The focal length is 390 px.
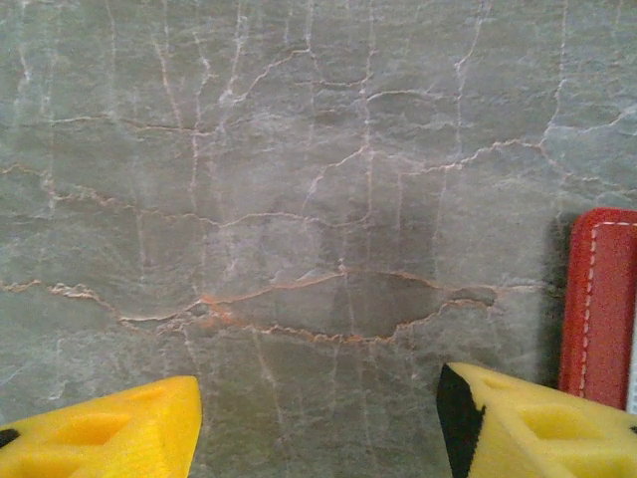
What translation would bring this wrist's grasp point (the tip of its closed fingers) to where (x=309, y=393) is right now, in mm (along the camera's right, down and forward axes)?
(-2, 4, 6)

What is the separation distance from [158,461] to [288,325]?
0.134 feet

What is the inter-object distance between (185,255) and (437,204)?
2.61 inches

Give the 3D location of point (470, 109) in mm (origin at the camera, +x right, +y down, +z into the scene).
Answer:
(38, -32, 95)

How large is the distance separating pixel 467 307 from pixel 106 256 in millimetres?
96

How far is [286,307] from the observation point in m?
0.100

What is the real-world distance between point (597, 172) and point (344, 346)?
0.072 metres

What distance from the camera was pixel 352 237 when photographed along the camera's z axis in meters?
0.098

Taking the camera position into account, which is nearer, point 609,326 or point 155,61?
point 609,326

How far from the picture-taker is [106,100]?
0.357 ft

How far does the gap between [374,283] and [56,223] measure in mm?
91

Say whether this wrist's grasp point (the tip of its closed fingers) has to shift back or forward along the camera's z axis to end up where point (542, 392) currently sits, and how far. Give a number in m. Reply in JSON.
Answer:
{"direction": "back", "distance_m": 0.020}

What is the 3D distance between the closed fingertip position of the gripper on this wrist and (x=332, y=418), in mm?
12

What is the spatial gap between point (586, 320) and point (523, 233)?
2.3 cm

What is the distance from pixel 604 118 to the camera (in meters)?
0.090

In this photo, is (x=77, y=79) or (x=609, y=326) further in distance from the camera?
(x=77, y=79)

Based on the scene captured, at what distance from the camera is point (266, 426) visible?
101 mm

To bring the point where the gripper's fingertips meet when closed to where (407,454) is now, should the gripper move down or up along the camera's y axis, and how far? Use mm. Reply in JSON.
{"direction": "down", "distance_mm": 18}

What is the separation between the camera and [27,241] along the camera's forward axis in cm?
11.2

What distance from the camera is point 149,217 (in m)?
0.106

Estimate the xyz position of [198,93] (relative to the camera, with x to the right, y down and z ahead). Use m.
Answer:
(-0.031, -0.039, 0.105)

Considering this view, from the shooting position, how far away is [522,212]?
0.093 metres

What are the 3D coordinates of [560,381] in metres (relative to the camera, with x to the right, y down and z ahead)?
(0.057, 0.033, 0.089)

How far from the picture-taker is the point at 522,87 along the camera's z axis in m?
0.093
